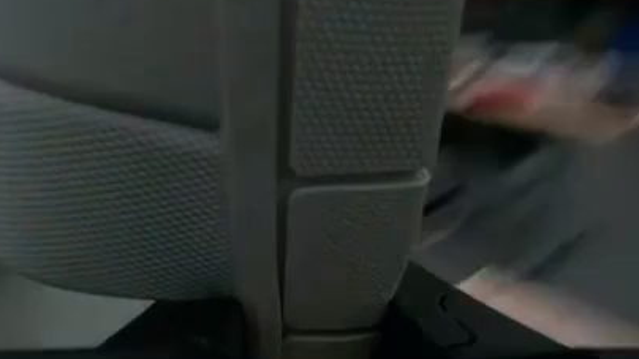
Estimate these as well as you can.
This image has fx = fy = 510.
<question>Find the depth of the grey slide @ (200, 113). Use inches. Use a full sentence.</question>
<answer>The distance between the lens and the grey slide @ (200, 113) is 2.6 in.</answer>
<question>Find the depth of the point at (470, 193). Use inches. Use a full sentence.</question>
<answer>The distance between the lens and the point at (470, 193) is 109.5 in.</answer>
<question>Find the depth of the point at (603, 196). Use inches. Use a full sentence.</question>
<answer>The distance between the lens and the point at (603, 196) is 115.0 in.</answer>
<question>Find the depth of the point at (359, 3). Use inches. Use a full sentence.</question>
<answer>The distance between the lens and the point at (359, 3) is 2.4 in.</answer>
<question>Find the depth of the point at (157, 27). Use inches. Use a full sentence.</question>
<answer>The distance between the lens and the point at (157, 27) is 2.4 in.</answer>
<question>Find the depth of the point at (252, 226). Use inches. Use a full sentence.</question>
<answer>The distance between the lens and the point at (252, 226) is 2.8 in.</answer>
